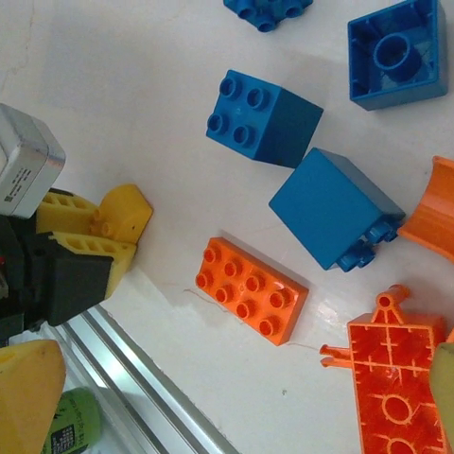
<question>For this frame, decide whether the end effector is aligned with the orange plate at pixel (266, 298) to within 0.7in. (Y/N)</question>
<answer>N</answer>
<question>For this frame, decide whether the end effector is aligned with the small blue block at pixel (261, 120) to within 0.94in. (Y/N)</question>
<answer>N</answer>
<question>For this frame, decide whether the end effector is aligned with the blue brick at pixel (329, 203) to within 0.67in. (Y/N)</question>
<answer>N</answer>
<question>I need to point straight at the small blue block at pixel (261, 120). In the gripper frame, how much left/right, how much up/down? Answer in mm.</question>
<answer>Right 6mm, up 42mm</answer>
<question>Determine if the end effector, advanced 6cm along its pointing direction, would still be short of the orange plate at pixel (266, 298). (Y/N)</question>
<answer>Y</answer>
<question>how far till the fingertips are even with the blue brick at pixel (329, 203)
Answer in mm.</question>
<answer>About 63mm</answer>
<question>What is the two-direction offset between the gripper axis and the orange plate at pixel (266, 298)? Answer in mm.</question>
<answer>Right 10mm, down 44mm</answer>
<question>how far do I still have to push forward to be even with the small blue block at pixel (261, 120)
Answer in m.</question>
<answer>About 0.089m</answer>
